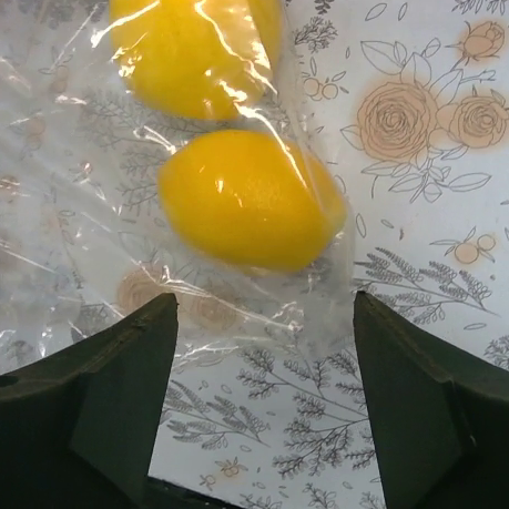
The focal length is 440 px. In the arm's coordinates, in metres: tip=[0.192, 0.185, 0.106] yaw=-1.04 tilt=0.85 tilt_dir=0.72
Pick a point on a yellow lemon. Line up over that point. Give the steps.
Yellow lemon: pixel (195, 38)
Spot straight below the gripper: (301, 275)
Offset right in the picture ~ -0.035 m
Offset up in the picture ~ 0.104 m
Picture right, in the arm's axes = (cos(yaw), sin(yaw)) = (cos(-1.04), sin(-1.04)) = (0.506, -0.862)
Picture up, in the arm's axes = (-sin(yaw), cos(yaw)) = (0.862, 0.506)
Move = offset right * picture right + offset up * picture up = -0.035 * (0.506, -0.862) + 0.104 * (0.862, 0.506) = (0.072, 0.083) m
Goal = tip + move = (0.192, 0.185) + (0.072, 0.083) = (0.264, 0.268) m
Length of the move = sqrt(0.072**2 + 0.083**2) = 0.110 m
Lined up already (within 0.02 m)? 0.110 >= 0.02, so no
